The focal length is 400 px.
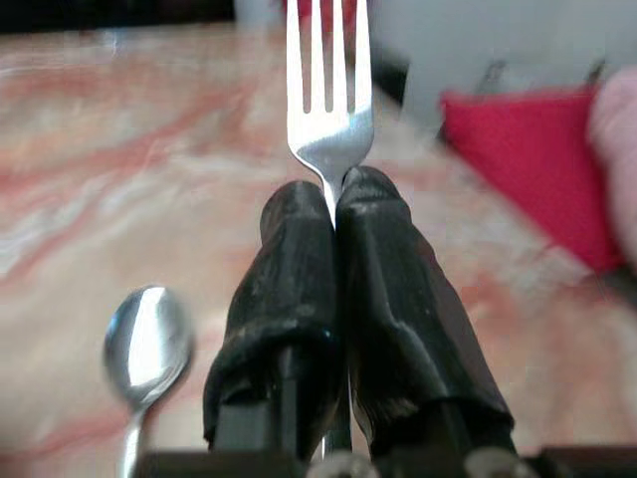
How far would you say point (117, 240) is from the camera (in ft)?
0.92

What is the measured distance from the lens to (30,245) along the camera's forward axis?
273 mm

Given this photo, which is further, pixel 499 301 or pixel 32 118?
pixel 32 118

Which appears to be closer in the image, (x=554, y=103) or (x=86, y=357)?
(x=86, y=357)

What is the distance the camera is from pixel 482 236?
0.30m

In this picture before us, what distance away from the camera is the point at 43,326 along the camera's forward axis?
0.22 meters

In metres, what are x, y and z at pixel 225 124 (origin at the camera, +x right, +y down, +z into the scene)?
(-0.097, -0.117, 0.435)

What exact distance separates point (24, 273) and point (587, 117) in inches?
38.91

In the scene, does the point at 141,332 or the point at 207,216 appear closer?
the point at 141,332

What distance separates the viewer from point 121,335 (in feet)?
0.68

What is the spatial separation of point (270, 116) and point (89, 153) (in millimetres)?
188

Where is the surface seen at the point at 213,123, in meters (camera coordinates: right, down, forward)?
(-0.110, -0.118, 0.433)

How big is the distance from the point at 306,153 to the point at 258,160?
10.87 inches

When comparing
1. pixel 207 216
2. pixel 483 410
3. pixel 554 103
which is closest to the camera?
pixel 483 410

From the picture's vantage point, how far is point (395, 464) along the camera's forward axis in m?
0.05

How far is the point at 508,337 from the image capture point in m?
0.23

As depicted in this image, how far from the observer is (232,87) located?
52.5cm

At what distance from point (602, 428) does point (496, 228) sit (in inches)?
5.95

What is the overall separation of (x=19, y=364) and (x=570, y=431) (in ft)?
0.88

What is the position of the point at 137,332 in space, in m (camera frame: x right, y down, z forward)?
(-0.092, 0.051, 0.209)

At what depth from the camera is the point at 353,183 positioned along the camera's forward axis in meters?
0.09

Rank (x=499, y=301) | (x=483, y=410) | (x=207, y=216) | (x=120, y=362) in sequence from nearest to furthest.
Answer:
(x=483, y=410) < (x=120, y=362) < (x=499, y=301) < (x=207, y=216)

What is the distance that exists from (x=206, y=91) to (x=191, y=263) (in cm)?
32.2
